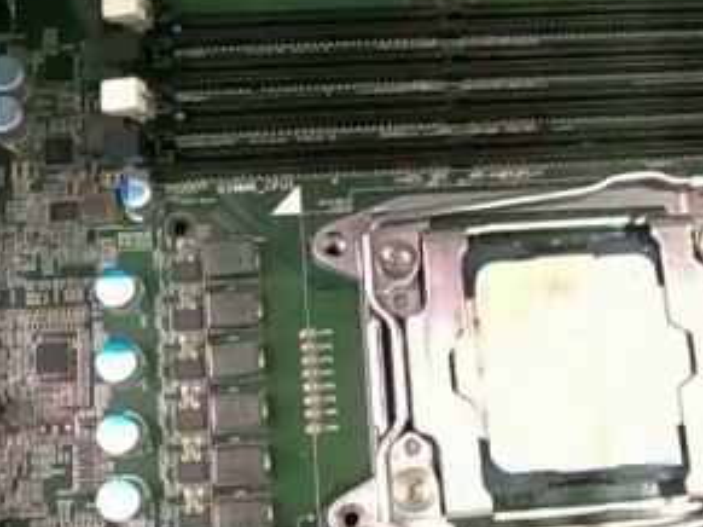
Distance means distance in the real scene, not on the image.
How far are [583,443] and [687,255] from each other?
4.7 cm

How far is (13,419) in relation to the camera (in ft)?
0.65

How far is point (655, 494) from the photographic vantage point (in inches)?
7.70

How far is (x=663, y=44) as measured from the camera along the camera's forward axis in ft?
0.71

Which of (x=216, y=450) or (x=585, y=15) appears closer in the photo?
(x=216, y=450)

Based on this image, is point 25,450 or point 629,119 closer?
point 25,450

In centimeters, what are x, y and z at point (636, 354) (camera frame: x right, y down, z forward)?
(5.9, 1.9, 19.8)

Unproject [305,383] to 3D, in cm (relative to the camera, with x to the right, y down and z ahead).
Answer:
(-0.9, 2.5, 20.1)

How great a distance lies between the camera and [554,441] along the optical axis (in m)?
0.19

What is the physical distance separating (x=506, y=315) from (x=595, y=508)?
43mm

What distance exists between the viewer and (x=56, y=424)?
0.646 feet

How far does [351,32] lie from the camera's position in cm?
21.3

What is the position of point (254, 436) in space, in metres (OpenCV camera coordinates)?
(-0.020, 0.035, 0.196)

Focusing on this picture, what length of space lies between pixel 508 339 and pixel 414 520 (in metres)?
0.04

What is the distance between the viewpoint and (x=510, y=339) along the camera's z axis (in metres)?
0.20

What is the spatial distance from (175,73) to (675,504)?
13.8cm

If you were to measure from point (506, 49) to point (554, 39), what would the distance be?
0.01 metres

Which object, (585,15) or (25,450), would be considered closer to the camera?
(25,450)

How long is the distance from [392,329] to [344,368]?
13 mm

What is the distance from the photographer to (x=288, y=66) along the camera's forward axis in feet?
0.69

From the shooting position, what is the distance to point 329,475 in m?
0.20
